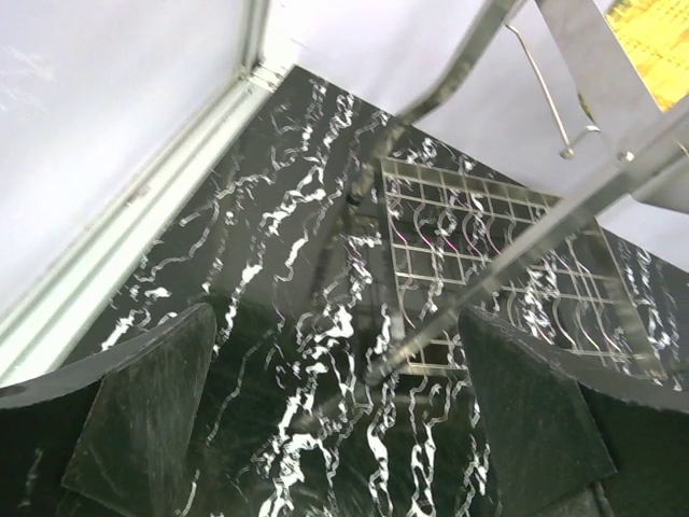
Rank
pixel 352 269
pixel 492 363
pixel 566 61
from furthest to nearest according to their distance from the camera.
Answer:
pixel 352 269
pixel 566 61
pixel 492 363

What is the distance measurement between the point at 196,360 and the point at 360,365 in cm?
37.3

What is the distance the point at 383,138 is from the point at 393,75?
0.240 m

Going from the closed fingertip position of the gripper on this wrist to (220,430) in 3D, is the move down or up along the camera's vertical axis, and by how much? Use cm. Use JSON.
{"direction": "down", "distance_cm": 14.3}

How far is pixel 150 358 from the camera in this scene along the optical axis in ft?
0.317

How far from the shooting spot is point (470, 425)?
0.490 meters

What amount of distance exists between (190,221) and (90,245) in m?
0.108

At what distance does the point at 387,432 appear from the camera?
454mm

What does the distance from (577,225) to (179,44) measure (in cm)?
48.2

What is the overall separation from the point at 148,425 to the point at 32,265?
412 mm

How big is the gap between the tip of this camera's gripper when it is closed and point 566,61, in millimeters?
227

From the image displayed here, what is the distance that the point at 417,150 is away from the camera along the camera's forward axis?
70.9cm

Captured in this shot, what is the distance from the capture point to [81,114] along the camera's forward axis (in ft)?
1.279

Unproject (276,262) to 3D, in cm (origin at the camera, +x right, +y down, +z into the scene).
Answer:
(-8.6, 0.0, 51.5)

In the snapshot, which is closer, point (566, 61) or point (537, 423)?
point (537, 423)

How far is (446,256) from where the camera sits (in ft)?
2.000

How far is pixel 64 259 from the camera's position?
43.4 centimetres

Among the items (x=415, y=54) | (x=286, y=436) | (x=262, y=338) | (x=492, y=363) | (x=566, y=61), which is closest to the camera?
(x=492, y=363)

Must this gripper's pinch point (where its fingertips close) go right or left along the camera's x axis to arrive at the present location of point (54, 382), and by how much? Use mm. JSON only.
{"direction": "left", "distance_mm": 53}

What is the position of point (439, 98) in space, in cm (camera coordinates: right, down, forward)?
(9.1, -15.9, 40.6)

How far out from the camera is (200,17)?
20.19 inches

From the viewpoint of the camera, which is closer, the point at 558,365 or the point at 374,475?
the point at 558,365

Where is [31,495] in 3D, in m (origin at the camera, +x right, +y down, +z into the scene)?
(-0.048, 0.036, 0.064)

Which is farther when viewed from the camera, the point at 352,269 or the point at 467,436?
the point at 352,269

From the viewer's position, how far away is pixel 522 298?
617 mm

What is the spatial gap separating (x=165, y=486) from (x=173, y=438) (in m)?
0.011

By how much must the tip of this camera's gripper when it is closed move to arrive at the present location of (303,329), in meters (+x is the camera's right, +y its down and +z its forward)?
(-0.047, 0.057, 0.333)
